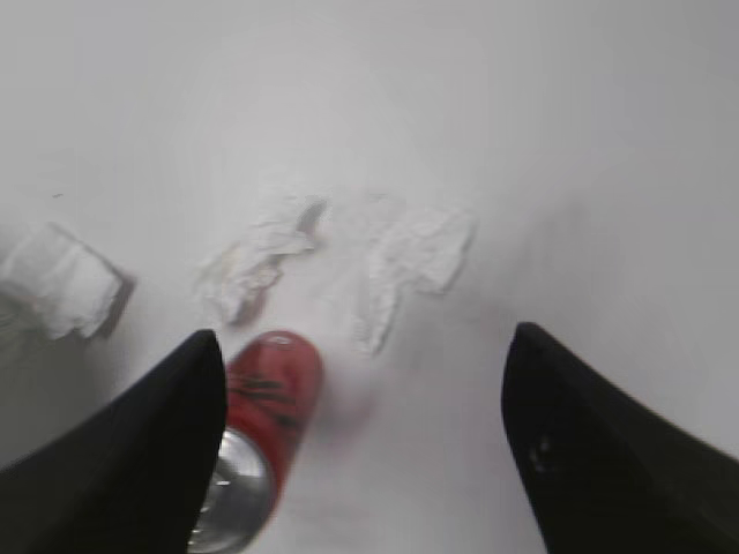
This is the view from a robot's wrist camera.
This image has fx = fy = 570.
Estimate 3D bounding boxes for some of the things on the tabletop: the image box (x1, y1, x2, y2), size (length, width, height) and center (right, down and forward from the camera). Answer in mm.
- crumpled white tissue: [353, 208, 476, 353], [98, 45, 34], [19, -1, 321] mm
- crumpled white tissue: [195, 196, 323, 324], [95, 36, 21], [-65, -12, 329] mm

